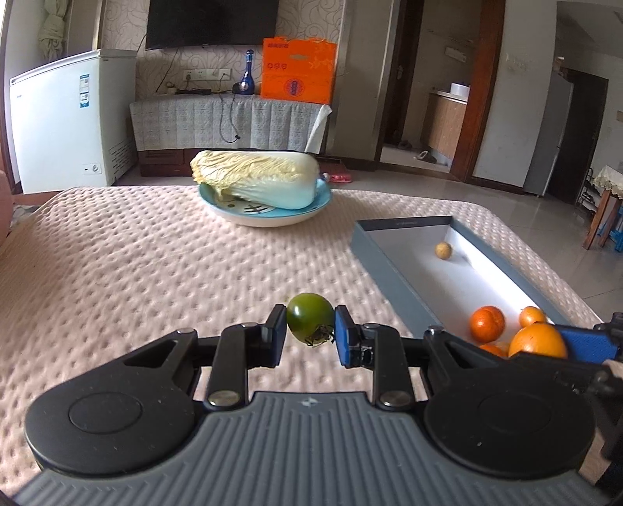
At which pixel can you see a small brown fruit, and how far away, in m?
(443, 249), 0.366 m

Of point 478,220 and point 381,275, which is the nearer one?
point 381,275

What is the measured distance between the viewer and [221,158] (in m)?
0.408

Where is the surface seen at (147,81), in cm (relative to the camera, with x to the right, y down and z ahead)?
(-119.0, -118.2, 163.1)

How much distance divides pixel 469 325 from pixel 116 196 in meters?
0.566

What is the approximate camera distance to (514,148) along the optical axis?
7.412 ft

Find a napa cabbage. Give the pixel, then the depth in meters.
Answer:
(257, 179), 0.397 meters

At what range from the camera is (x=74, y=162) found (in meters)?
1.276

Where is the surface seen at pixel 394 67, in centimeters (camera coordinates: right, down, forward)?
(61.8, -130.5, 181.0)

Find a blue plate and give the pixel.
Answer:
(269, 215)

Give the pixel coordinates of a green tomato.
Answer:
(310, 322)

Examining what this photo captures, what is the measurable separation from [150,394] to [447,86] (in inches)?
155.41

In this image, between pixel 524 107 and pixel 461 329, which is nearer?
pixel 461 329

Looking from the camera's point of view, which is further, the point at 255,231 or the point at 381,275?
the point at 255,231

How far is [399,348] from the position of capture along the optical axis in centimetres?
8.5

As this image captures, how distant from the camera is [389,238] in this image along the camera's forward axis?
14.81 inches

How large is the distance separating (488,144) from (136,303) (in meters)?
2.851

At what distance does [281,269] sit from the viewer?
1.066 feet

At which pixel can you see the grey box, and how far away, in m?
(393,269), 0.279 m

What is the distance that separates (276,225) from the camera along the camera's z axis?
0.385 metres

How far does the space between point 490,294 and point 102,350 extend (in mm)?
431

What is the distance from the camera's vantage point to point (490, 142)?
2208 millimetres
